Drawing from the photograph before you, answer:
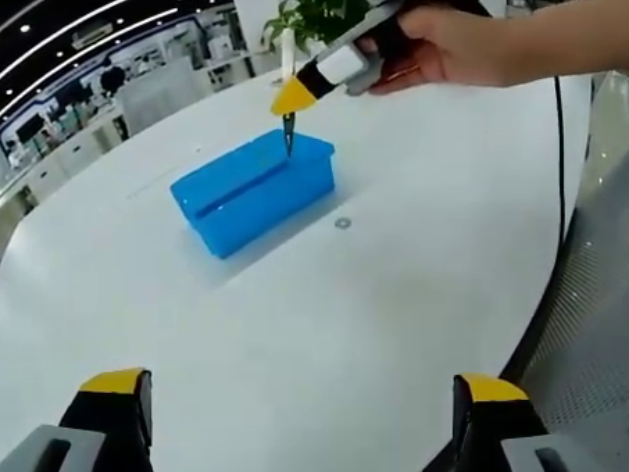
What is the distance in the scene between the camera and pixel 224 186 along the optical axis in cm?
36.4

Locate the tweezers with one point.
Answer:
(288,135)

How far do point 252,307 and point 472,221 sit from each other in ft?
0.72

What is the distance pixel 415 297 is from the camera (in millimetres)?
212

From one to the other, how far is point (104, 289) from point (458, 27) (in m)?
0.44

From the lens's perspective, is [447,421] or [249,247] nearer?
[447,421]

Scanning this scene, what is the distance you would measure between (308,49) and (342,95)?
0.25 metres

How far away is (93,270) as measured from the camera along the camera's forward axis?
1.077ft

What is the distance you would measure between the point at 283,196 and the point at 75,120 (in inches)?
213.53

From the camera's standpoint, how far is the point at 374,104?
53.1cm

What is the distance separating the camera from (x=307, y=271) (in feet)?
0.83

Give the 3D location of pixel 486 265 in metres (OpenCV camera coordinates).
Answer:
(0.145, 0.025, 0.215)

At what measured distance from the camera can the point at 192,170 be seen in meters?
0.48

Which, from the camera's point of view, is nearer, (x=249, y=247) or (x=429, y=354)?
(x=429, y=354)

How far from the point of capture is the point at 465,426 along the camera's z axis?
0.07 metres

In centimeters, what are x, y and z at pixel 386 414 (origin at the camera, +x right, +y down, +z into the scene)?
(4.5, 11.0, 15.3)

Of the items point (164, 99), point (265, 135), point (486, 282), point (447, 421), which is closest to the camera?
point (447, 421)

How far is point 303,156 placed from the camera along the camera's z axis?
0.37 m
